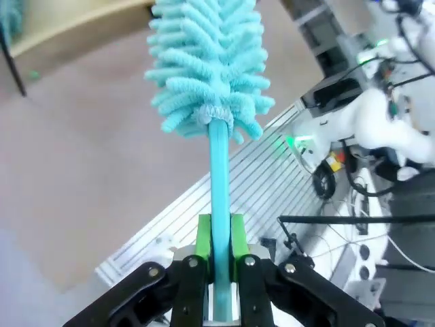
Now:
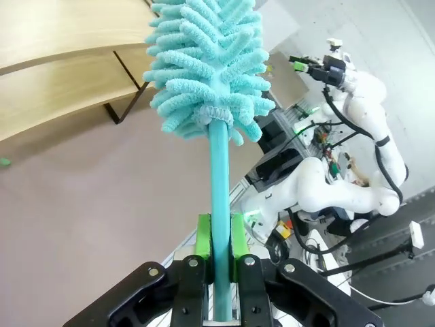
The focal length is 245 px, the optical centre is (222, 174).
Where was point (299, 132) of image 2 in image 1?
[362, 63]
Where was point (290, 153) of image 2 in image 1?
[350, 84]
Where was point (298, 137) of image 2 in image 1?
[360, 68]
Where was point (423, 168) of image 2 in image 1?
out of view
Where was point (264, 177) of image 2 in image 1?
[320, 104]
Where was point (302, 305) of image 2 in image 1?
on the gripper
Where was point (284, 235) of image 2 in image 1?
[333, 168]
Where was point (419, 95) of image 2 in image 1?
out of view
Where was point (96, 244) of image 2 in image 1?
[129, 156]
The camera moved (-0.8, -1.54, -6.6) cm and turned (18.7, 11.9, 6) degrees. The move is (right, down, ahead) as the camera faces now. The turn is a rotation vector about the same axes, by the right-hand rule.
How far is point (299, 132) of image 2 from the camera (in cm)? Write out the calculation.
In image 1: (362, 63)
Lens distortion: too large to triangulate
Depth ≈ 202.0 cm
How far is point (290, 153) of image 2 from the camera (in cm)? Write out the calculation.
In image 1: (350, 84)
Lens distortion: too large to triangulate
Depth ≈ 260.1 cm
